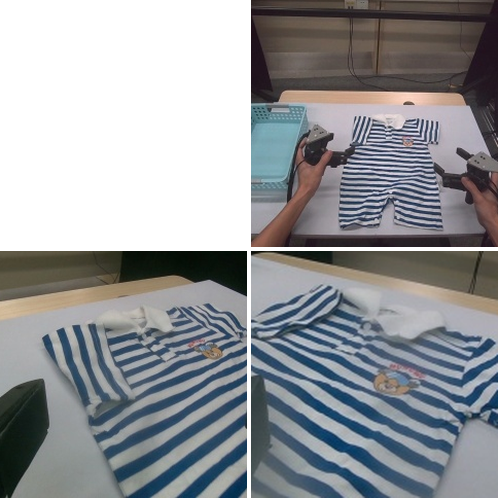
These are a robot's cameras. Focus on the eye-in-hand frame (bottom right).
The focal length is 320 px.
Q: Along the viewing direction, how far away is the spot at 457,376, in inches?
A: It's roughly 10.9 in from the lens.
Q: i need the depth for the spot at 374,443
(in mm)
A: I'd estimate 217 mm.
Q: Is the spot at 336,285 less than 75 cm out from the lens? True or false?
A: true
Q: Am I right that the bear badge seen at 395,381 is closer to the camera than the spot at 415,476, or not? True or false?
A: false
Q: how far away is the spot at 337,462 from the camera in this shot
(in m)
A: Roughly 0.203 m.
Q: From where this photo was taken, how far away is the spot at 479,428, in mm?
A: I'd estimate 229 mm.
